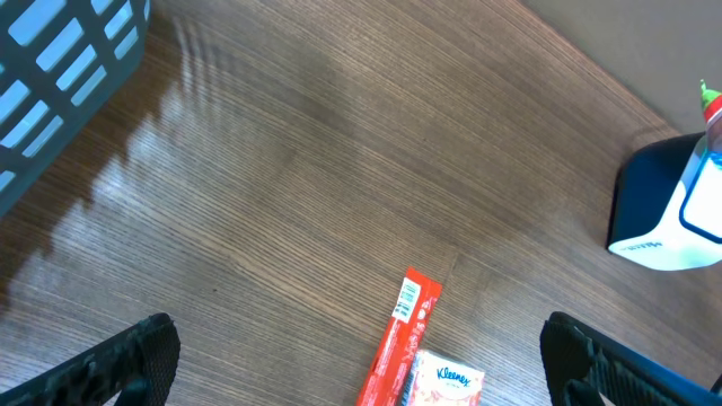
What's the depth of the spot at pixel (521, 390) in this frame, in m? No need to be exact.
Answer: 0.32 m
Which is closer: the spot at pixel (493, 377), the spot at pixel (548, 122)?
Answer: the spot at pixel (493, 377)
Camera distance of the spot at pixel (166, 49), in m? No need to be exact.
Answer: 0.27 m
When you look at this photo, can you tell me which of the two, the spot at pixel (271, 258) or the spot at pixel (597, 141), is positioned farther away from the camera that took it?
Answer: the spot at pixel (597, 141)
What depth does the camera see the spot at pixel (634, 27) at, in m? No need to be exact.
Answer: 0.37 m
